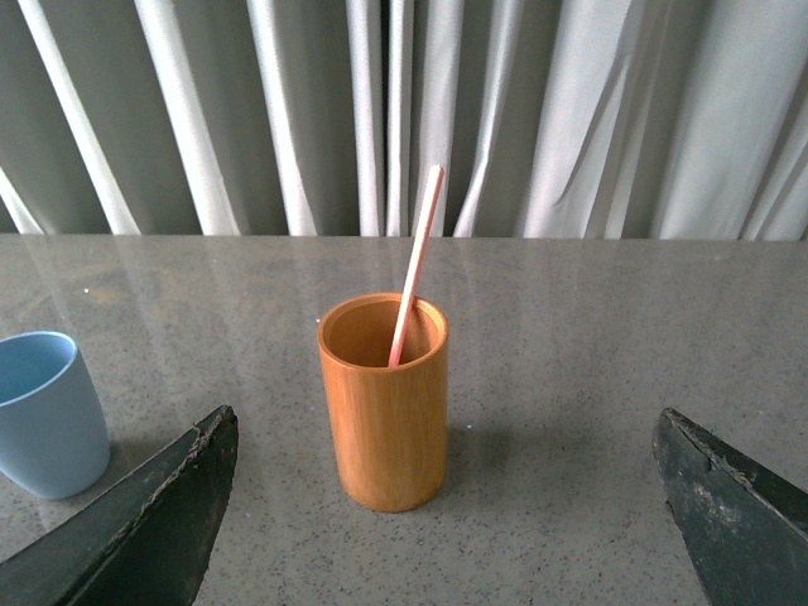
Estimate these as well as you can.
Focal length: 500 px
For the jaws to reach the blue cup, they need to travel 23.6 cm left, 16.8 cm down and 16.0 cm forward.
